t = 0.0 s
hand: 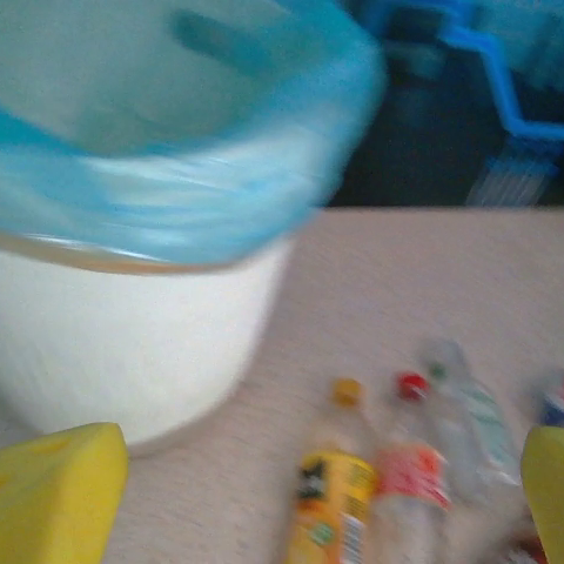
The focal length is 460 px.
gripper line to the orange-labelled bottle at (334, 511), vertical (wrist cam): 0.22 m down
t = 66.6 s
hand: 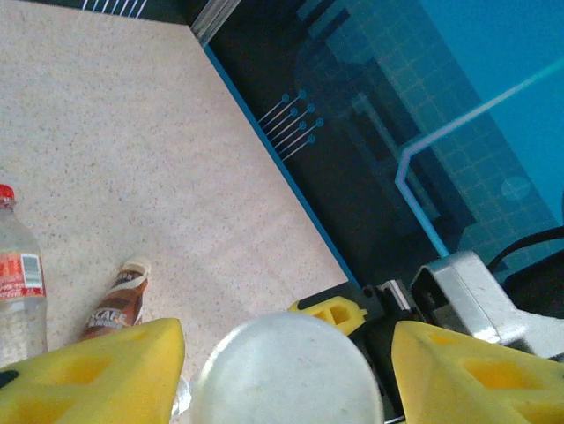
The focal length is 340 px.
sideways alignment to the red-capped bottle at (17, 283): 0.25 m left
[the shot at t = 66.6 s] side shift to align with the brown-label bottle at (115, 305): 0.19 m left
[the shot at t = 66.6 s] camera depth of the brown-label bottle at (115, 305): 0.37 m
